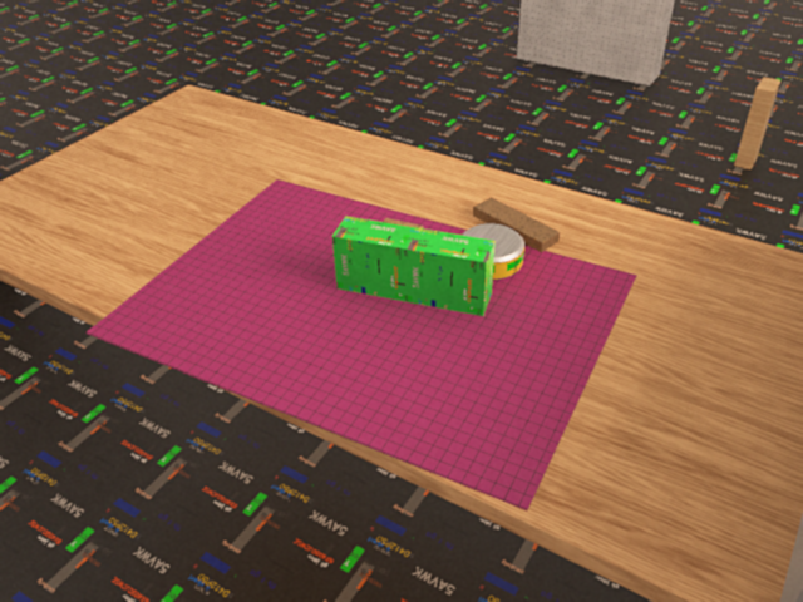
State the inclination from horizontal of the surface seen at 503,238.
roughly 0 deg
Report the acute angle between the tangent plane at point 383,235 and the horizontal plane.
roughly 0 deg
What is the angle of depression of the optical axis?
roughly 39 deg
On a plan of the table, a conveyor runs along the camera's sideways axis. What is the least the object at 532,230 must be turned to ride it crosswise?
roughly 41 deg
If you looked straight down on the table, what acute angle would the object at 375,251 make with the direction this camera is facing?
roughly 71 deg
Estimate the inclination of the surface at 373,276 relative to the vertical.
roughly 0 deg
